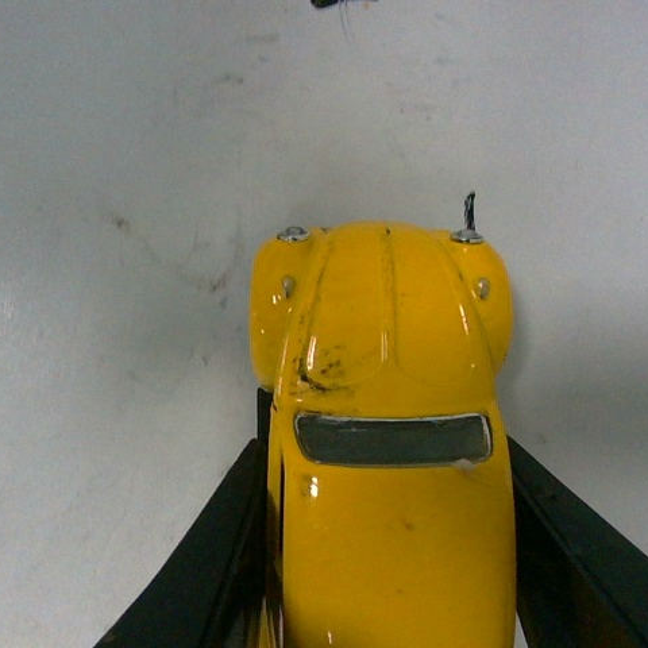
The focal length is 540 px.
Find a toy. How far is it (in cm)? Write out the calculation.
Pixel: (386, 446)
Edges: (271, 424), (499, 421)
Span in pixels = √((499 - 271)² + (424 - 421)²) = 228 px
True span ≈ 3.5 cm
Depth = focal length · true span / span in pixels = 540 · 3.5 / 228 = 8.3 cm
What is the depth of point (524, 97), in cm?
11.8
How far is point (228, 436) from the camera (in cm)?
10.8
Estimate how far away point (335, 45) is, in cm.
11.5
